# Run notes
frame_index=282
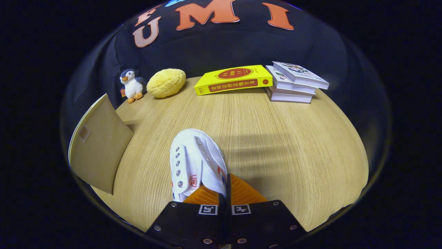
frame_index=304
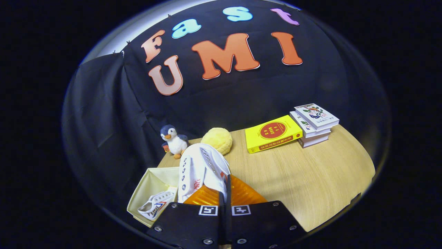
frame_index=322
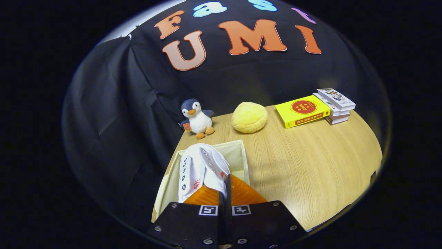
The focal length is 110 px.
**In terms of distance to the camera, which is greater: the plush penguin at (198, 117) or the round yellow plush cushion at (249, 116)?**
The plush penguin.

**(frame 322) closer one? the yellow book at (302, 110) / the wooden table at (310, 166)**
The wooden table.

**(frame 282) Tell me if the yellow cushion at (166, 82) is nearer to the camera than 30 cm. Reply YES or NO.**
NO.

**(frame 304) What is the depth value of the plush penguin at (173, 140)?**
Roughly 60.1 cm.

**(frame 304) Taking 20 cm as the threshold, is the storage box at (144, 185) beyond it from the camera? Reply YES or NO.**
YES.

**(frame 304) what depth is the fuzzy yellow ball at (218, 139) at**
Roughly 50.7 cm.

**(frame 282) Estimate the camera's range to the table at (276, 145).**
Roughly 21.1 cm.

